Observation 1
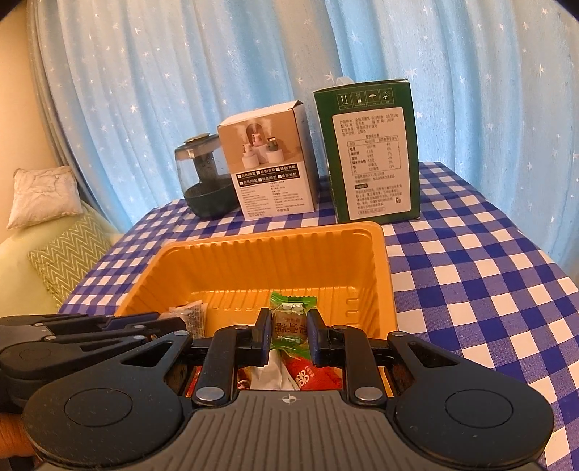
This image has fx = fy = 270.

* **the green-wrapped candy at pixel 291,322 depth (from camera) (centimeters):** 13.7
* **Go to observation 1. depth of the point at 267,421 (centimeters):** 4.8
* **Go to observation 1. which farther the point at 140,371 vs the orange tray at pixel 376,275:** orange tray at pixel 376,275
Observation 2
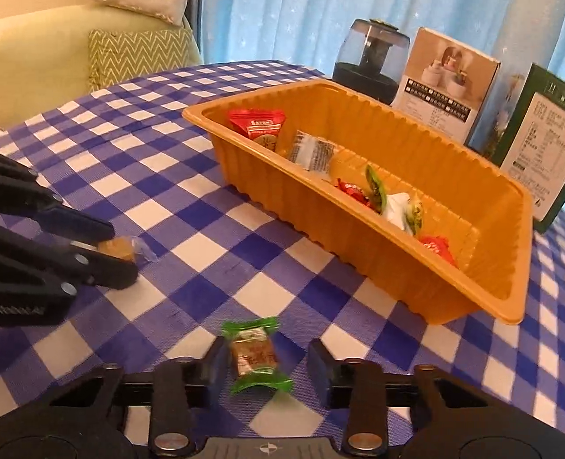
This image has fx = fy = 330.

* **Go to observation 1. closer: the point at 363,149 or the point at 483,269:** point at 483,269
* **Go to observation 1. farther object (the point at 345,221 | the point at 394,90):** point at 345,221
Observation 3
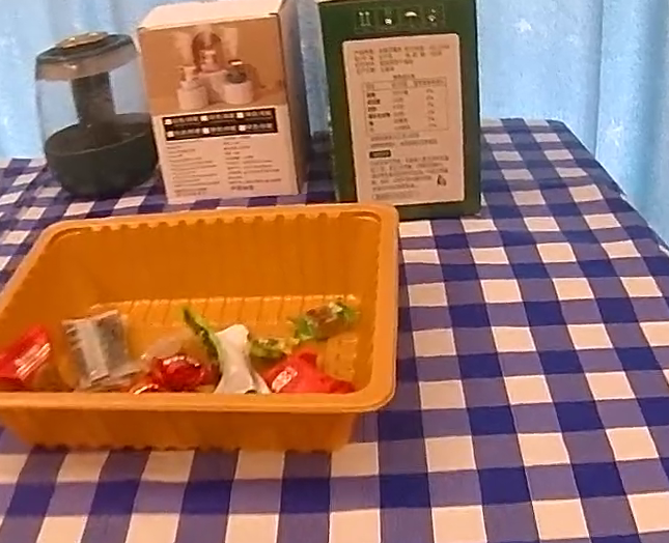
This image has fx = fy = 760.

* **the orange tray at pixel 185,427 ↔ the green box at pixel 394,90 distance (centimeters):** 33.9
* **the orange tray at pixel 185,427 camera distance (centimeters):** 44.0
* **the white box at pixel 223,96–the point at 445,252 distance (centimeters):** 26.0
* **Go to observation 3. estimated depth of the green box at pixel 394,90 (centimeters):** 63.4
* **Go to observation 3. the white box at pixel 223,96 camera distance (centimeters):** 72.1
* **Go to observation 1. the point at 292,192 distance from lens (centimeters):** 45.8
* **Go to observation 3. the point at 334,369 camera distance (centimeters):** 51.6
